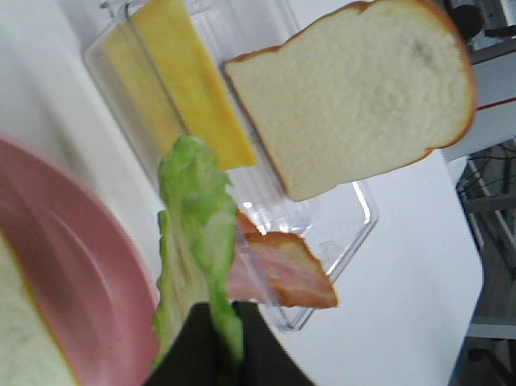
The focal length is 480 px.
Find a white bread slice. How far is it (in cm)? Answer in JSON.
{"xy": [370, 89], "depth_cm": 28.3}
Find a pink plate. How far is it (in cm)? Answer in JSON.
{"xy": [79, 260], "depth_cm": 21.6}
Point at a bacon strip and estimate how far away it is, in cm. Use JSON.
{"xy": [294, 273], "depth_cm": 22.9}
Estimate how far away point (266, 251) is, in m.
0.237
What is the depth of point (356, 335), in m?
0.392
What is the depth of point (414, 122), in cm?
28.1
